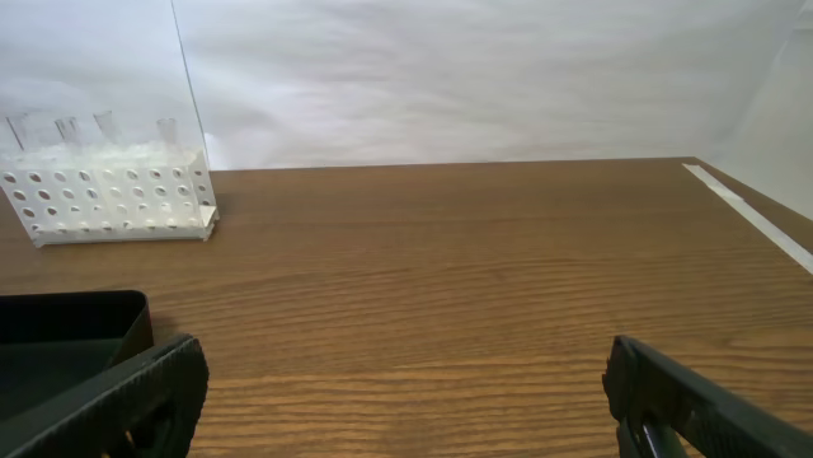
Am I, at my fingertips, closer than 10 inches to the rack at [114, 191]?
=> No
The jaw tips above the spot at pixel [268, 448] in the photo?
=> Yes
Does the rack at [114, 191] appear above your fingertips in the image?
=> Yes
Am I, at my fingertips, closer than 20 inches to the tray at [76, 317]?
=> Yes
